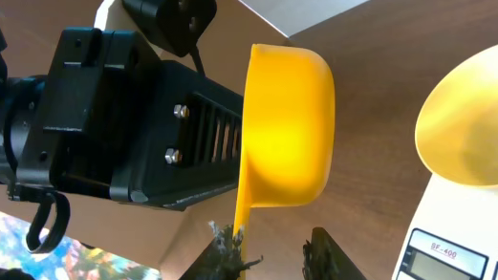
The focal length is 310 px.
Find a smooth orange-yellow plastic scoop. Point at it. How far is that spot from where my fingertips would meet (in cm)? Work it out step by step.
Where the fingertips would meet: at (276, 241), depth ≈ 9.5 cm
Smooth orange-yellow plastic scoop: at (290, 94), depth ≈ 9.8 cm
Ahead = object depth − fingertip depth = 9.8 − 9.5 = 0.3 cm
Right of the fingertips ≈ 0.4 cm
Down from the fingertips ≈ -4.5 cm
Total distance = √(ahead² + right² + down²) = √(0.3² + 0.4² + (-4.5)²) = 4.5 cm
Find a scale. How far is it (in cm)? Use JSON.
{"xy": [493, 247], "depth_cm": 22.6}
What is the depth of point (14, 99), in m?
0.140
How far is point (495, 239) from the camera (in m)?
0.228
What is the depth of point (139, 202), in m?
0.130
